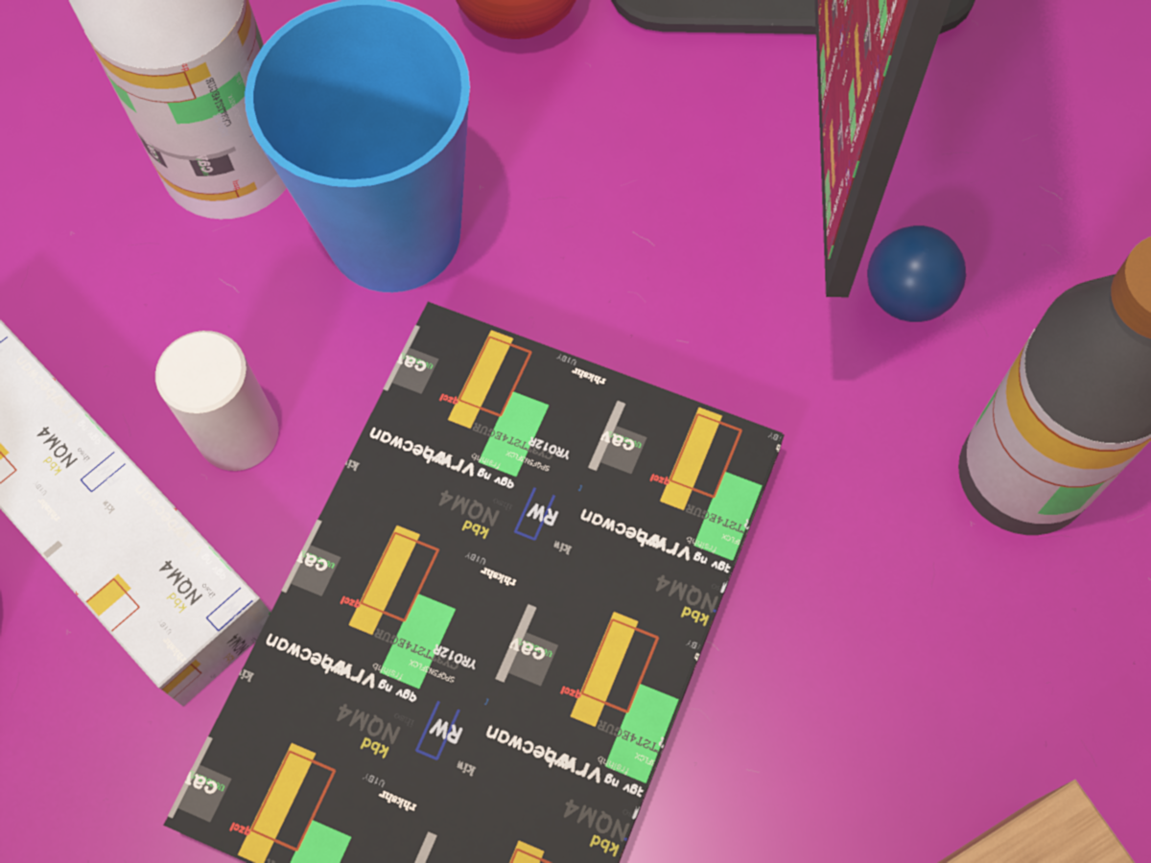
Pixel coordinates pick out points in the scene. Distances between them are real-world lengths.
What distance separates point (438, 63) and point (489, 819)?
0.931 ft

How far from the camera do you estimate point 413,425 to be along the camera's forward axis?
578 mm

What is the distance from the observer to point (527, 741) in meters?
0.531

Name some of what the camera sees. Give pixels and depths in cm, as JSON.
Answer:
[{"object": "ball", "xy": [916, 273], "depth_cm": 58.5}]

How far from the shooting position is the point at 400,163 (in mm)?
635

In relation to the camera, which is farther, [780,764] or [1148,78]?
[1148,78]

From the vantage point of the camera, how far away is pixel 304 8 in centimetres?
68.3

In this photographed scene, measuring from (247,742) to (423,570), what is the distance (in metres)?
0.089

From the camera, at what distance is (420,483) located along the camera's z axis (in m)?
0.569

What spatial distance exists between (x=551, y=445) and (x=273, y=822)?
174mm

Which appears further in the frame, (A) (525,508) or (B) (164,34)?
(A) (525,508)

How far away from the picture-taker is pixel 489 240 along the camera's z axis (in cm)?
63.6

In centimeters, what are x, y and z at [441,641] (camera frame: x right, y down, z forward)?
(-5.0, 7.8, 54.5)

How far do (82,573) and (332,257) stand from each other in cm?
16.5

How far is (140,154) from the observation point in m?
0.655

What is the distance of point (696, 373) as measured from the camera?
0.611 metres

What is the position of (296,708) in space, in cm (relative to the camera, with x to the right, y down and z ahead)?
(-10.2, 10.1, 53.7)

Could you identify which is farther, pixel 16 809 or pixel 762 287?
pixel 762 287
